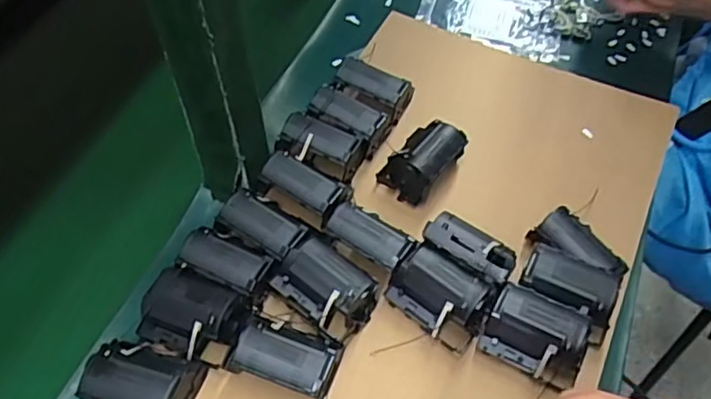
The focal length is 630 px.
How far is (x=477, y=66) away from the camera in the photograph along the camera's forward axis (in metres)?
0.63

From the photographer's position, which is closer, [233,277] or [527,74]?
[233,277]

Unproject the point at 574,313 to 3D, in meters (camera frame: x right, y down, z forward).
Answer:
(0.152, 0.079, 0.439)

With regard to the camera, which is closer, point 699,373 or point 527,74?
point 527,74

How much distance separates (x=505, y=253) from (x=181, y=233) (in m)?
0.26

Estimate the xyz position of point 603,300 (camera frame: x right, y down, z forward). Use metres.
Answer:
(0.173, 0.071, 0.442)

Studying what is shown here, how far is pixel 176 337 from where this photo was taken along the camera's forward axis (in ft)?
1.46

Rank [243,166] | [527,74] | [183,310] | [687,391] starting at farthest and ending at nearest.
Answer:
[687,391], [527,74], [243,166], [183,310]

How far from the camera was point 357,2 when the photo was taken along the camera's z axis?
70.4 cm

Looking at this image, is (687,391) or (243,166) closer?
(243,166)

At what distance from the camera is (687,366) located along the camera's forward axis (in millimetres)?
1194

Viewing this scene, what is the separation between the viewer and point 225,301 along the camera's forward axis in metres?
0.44

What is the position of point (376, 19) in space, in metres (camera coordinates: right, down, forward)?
(0.022, -0.195, 0.684)

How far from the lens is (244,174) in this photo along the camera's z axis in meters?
0.50

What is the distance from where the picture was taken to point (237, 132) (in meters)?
0.47

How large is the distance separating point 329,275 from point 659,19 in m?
0.47

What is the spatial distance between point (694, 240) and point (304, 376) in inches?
20.34

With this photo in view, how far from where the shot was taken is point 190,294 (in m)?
0.44

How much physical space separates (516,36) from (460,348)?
0.37 metres

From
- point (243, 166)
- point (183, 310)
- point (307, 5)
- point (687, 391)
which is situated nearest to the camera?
point (183, 310)

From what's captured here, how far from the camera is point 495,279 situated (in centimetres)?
45.2

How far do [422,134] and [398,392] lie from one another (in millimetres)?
224

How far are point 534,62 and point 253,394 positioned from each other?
0.42 m
